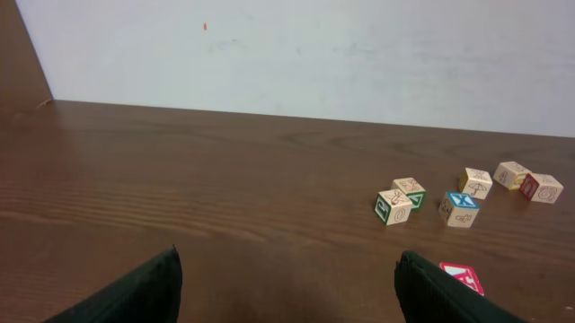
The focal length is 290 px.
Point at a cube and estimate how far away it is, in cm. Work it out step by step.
Location: (542, 188)
Endpoints: (539, 201), (543, 174)
Apparent size = sqrt((543 - 539)**2 + (201 - 174)**2) = 27 px
True size ~ 3.8 cm
Distance = focal length * true size / apparent size = 290 * 3.8 / 27 = 40.8 cm
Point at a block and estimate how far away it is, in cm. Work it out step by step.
Location: (408, 185)
Endpoints: (399, 179), (423, 203)
Apparent size = sqrt((423 - 399)**2 + (203 - 179)**2) = 34 px
True size ~ 4.2 cm
Distance = focal length * true size / apparent size = 290 * 4.2 / 34 = 35.8 cm
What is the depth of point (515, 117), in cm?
59.0
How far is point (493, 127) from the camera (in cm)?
60.4
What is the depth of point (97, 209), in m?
0.345
